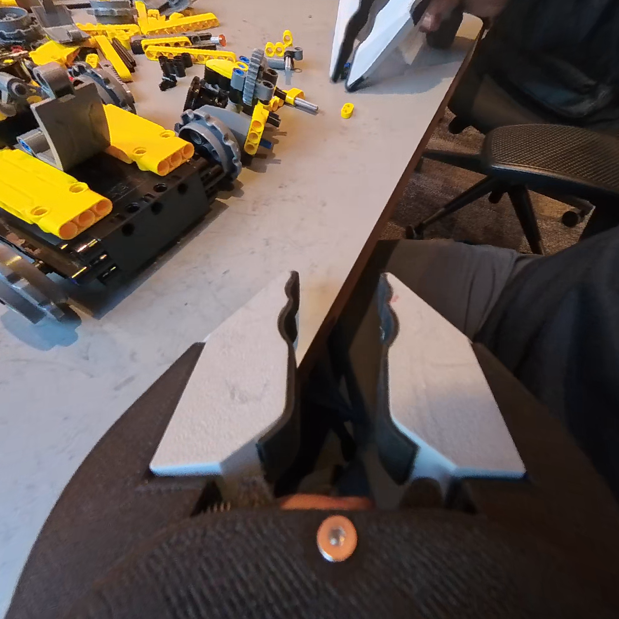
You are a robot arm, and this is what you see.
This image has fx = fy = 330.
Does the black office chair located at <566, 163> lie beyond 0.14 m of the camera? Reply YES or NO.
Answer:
YES
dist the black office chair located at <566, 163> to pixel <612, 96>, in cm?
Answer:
I get 57 cm.
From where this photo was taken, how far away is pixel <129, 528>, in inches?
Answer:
It's 2 in away.
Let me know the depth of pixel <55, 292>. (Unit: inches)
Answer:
Roughly 6 in from the viewpoint.
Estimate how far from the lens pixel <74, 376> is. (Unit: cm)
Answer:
It's 14 cm away.
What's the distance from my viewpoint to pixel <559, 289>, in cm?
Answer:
Estimated at 19 cm.
